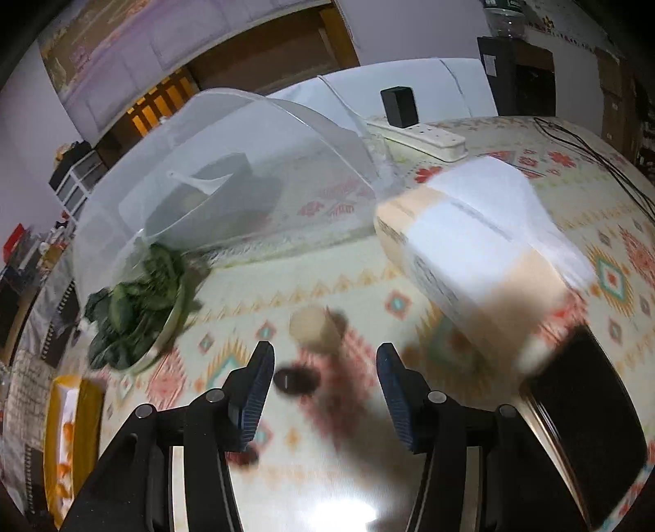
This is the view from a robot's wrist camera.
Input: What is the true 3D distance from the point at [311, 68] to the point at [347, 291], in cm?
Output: Looks like 125.7cm.
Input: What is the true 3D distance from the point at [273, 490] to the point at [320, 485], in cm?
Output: Looks like 3.5cm.
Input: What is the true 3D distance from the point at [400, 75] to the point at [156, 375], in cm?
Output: Looks like 81.6cm.
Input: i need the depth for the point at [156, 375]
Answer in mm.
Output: I'd estimate 225mm.
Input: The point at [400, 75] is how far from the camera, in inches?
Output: Its depth is about 19.0in.
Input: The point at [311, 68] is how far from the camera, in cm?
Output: The point at [311, 68] sits about 89.2cm away.
